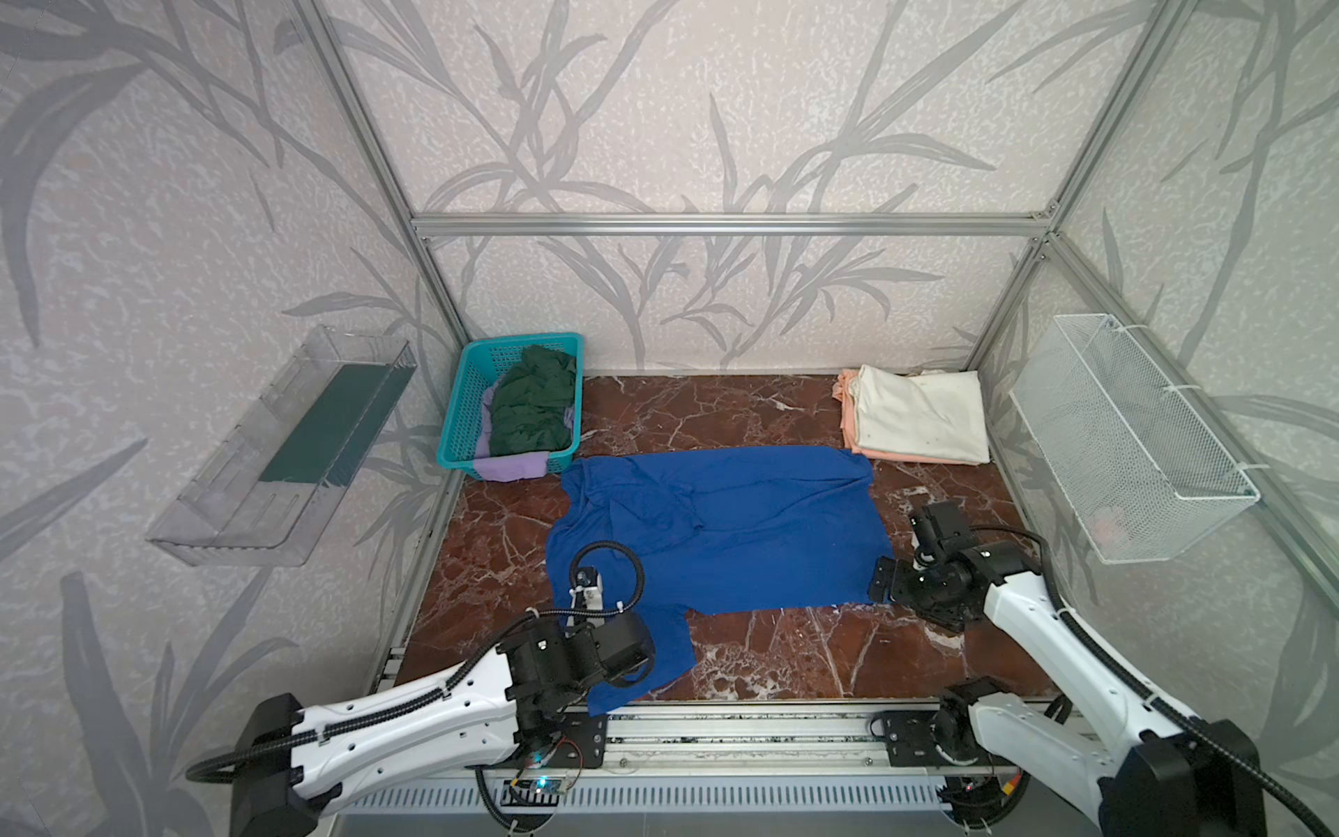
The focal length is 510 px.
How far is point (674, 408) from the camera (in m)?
1.188
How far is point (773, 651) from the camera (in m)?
0.835
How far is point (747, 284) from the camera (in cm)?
110.2
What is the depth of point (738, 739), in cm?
76.6
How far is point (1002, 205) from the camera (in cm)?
96.9
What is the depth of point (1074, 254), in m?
0.928
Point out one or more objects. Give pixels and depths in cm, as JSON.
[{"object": "aluminium base rail", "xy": [648, 742], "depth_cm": 76.3}, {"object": "pink folded t shirt", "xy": [846, 383], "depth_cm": 116.7}, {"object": "horizontal aluminium frame bar", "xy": [996, 224], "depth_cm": 96.6}, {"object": "green circuit board", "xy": [515, 791], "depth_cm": 72.0}, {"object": "cream folded t shirt", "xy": [934, 416], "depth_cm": 109.8}, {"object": "teal plastic laundry basket", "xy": [480, 361], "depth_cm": 117.7}]
